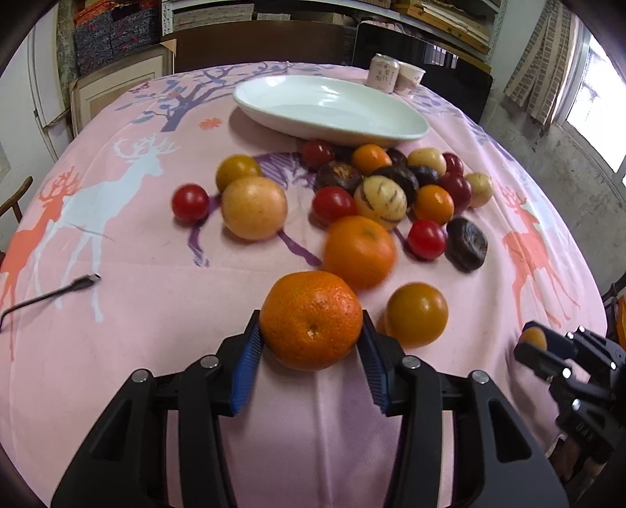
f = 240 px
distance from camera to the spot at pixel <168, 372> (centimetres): 10.5
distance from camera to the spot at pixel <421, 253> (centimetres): 16.5
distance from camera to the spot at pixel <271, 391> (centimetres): 11.0
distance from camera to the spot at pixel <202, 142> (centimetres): 23.0
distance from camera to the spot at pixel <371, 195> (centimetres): 15.9
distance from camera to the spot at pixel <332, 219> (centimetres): 16.6
